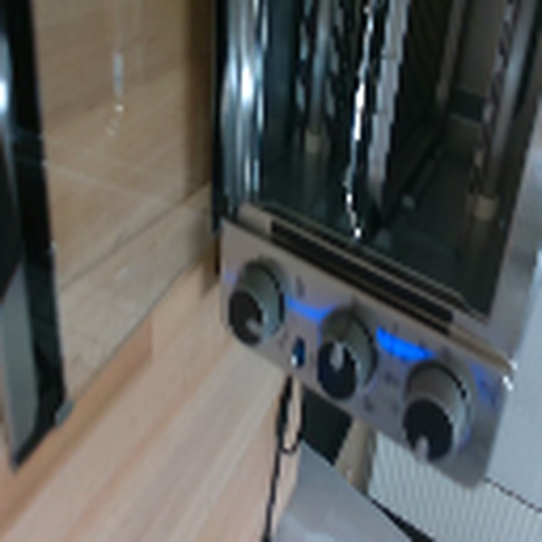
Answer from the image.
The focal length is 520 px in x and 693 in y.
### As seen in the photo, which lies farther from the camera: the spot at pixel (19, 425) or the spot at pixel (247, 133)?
the spot at pixel (247, 133)

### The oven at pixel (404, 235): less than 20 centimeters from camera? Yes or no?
no

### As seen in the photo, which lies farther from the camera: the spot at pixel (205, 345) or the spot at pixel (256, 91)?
the spot at pixel (205, 345)

